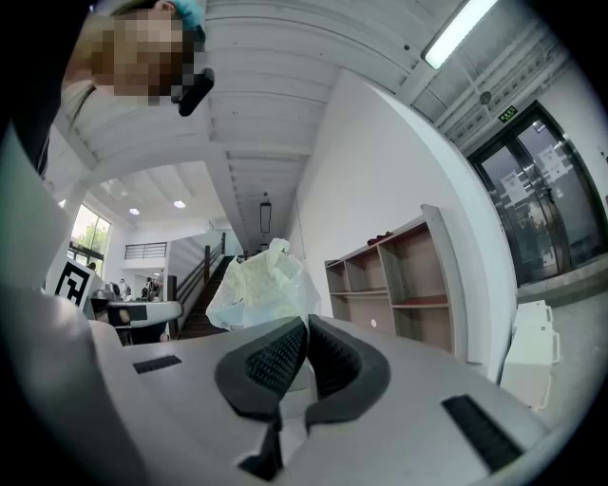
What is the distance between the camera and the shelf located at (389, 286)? around 0.59 metres
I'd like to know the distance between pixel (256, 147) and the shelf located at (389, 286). around 1.94 metres
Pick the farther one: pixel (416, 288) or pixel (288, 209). pixel (288, 209)
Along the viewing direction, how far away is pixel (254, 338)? around 0.07 metres
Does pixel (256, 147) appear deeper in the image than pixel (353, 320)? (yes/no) yes
